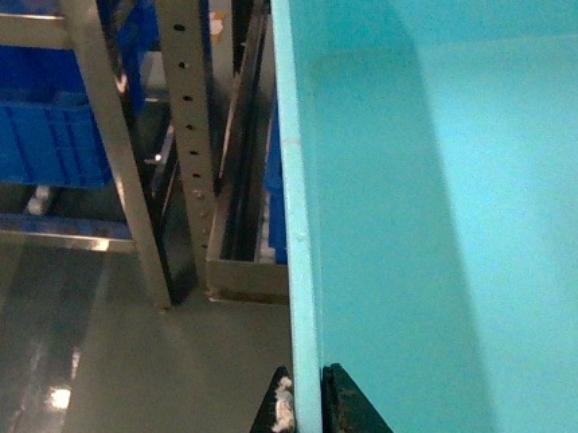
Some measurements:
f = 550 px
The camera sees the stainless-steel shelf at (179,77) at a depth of 66cm.
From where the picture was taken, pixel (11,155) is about 89cm away.
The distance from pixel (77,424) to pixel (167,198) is 47cm.
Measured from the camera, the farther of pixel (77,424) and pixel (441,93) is pixel (77,424).
